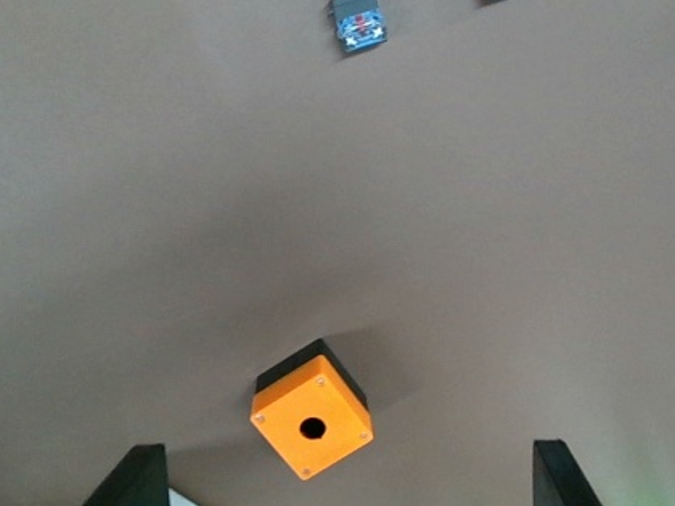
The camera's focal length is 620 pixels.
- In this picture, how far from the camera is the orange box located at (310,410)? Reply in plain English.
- Approximately 50.2 cm.
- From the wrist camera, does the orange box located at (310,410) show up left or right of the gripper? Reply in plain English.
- Easy: left.
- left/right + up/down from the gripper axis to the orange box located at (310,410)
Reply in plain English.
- Go 5.1 cm to the left and 12.7 cm down.
